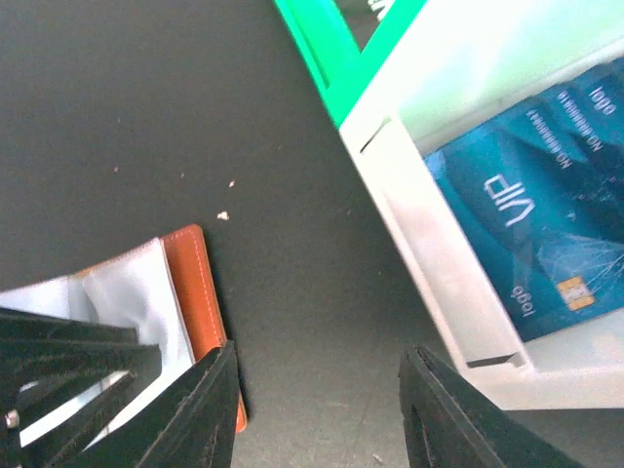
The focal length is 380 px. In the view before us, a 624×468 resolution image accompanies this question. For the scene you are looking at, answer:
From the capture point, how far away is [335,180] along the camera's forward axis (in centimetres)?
19.1

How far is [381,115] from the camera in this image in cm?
14.1

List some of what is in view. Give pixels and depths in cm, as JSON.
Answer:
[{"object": "blue card", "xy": [531, 210], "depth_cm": 14.7}, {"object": "tray", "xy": [409, 195], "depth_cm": 13.7}]

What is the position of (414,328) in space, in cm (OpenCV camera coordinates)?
(4.7, 4.1, 16.9)

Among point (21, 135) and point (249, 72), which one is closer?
point (249, 72)

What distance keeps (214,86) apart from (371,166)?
121 mm

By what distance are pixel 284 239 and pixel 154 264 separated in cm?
6.9

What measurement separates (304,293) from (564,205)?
11.4cm

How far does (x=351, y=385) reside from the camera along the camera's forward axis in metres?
0.172

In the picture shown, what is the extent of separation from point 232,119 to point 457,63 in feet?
0.405

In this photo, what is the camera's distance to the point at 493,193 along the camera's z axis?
0.500ft

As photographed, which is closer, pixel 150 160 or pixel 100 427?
pixel 100 427

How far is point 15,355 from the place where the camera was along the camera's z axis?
0.406 feet

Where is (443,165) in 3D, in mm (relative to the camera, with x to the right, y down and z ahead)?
(57, -30, 161)

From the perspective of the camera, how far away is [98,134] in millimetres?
238

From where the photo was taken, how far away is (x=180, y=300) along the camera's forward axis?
19.3cm

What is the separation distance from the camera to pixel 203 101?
0.221 metres

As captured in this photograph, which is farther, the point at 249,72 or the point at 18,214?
the point at 18,214
